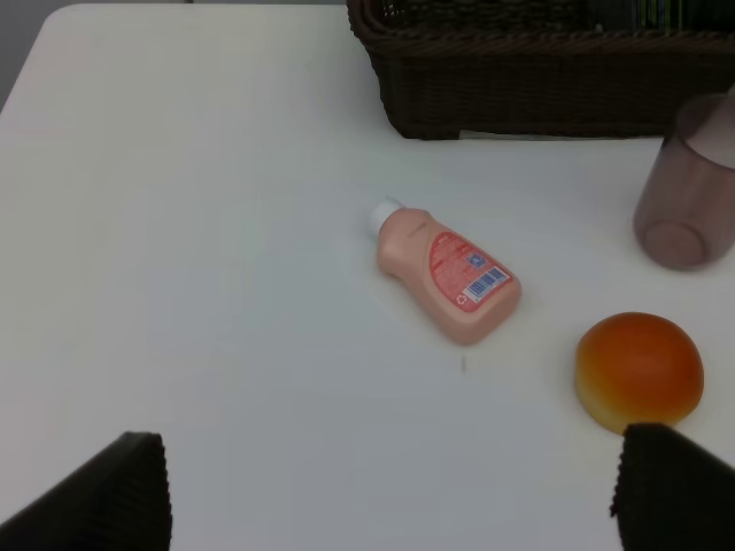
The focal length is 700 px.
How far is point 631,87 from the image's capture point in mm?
480

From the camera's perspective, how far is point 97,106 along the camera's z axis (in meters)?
0.56

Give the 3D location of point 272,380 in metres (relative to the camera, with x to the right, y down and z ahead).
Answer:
(-0.055, 0.064, 0.409)

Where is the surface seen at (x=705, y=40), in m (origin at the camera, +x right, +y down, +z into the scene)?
(0.210, -0.143, 0.435)

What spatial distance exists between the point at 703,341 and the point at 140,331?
1.117 feet

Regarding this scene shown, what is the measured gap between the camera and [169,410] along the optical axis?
0.40 metres

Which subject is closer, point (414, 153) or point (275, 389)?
point (275, 389)

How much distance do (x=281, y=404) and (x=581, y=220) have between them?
0.24m

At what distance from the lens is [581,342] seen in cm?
39.5

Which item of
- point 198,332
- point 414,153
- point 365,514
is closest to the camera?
point 365,514

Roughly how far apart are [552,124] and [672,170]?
0.413 ft

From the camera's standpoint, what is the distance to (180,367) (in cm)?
41.5

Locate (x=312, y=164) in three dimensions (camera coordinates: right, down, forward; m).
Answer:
(-0.039, -0.079, 0.516)

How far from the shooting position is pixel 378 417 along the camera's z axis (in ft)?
1.30

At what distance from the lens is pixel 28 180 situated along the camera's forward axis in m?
0.51

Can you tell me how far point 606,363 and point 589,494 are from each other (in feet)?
0.23

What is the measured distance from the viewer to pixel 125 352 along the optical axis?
0.42 metres

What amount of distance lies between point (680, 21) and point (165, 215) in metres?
0.39

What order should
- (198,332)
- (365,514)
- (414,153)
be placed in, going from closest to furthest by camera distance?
(365,514) → (198,332) → (414,153)

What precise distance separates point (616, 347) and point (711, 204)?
0.10 m

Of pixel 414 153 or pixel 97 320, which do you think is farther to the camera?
pixel 414 153

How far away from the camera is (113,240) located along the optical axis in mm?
473

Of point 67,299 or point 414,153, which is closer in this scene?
point 67,299
